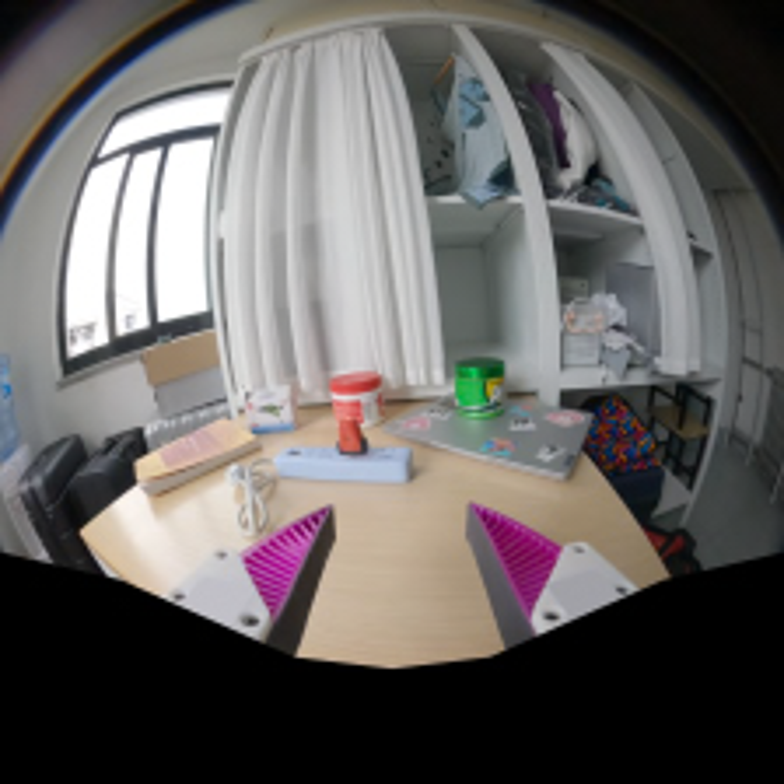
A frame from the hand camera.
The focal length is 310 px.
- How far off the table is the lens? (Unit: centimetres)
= 21.2
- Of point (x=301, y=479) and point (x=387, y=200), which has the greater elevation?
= point (x=387, y=200)
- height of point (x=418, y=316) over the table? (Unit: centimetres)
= 18.7
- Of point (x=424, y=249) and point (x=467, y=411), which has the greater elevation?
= point (x=424, y=249)
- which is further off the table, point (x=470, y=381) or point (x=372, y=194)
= point (x=372, y=194)
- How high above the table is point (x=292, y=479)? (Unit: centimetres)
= 0.0
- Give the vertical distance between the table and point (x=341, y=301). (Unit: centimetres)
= 23.7
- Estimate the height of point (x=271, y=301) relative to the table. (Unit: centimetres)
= 26.2
